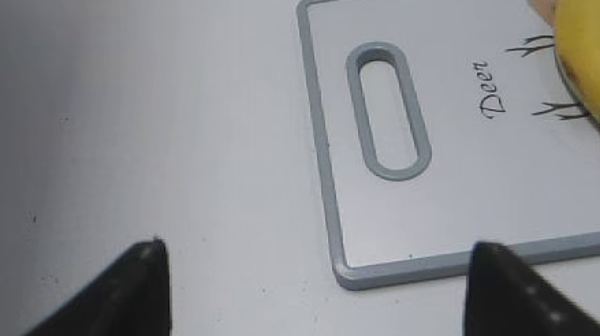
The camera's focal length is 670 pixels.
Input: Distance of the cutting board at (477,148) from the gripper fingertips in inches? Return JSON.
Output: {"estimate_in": 11.3}
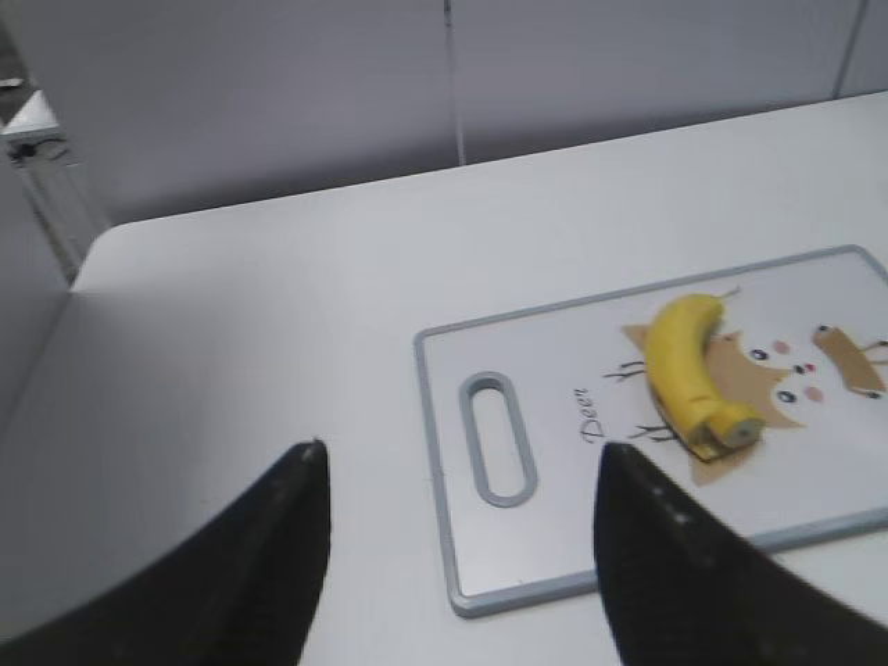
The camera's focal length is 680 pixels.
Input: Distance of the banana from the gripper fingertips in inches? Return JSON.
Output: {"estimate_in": 13.5}
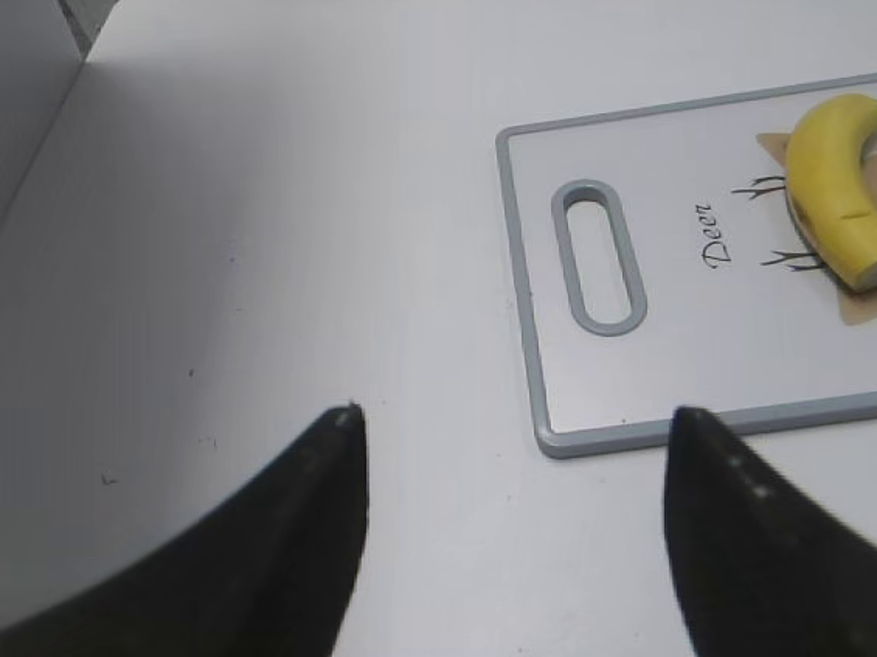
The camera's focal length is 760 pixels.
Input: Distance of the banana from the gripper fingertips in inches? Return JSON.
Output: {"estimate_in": 12.5}
